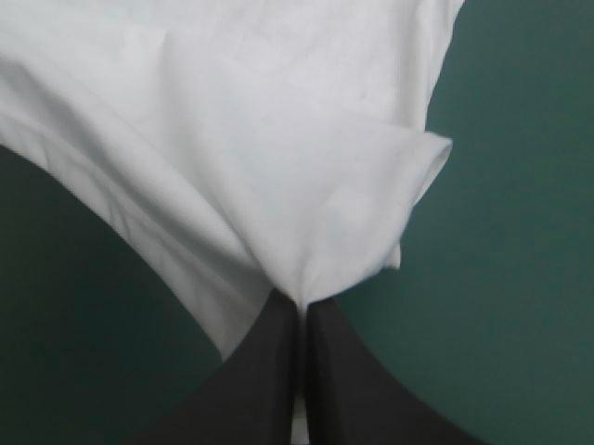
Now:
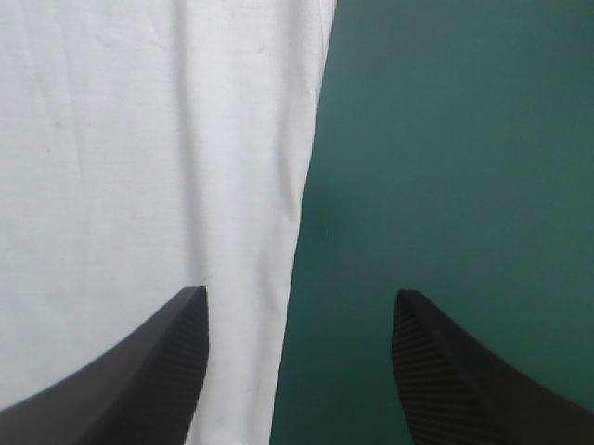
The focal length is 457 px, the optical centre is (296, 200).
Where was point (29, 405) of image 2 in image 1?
on the gripper
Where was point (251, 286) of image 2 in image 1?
out of view
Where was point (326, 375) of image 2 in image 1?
out of view
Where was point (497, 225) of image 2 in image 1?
out of view
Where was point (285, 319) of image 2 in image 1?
out of view
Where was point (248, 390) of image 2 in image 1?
out of view
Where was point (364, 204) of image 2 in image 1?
out of view
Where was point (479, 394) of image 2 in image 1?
on the gripper
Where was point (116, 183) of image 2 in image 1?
out of view
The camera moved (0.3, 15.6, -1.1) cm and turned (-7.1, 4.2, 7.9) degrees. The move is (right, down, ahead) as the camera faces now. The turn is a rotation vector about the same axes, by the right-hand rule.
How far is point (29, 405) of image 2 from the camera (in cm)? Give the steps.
Same point in image 1: it moves with the camera, so can't triangulate
Estimated depth: about 6.8 cm
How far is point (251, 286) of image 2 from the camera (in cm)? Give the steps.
Same point in image 1: out of view, so can't triangulate
Estimated depth: about 26.4 cm
